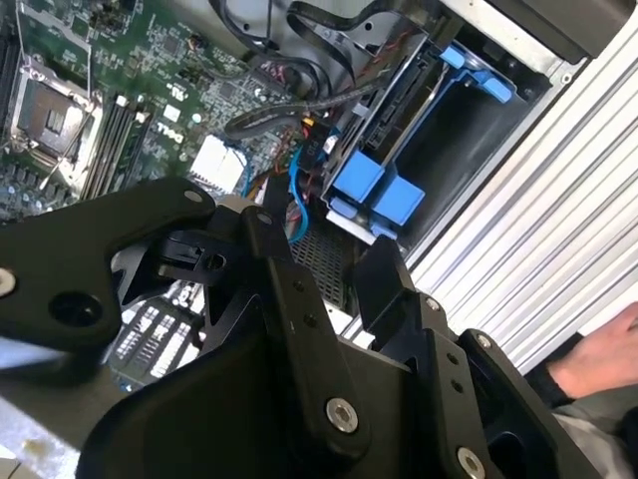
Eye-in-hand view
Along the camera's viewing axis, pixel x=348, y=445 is 6.2 cm out.
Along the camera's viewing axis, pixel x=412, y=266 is 25.5 cm out.
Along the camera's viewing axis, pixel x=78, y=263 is 7.1 cm out.
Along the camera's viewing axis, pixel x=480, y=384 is 10.7 cm out.
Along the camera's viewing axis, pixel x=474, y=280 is 44.3 cm out.
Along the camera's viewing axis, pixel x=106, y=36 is 34.8 cm out.
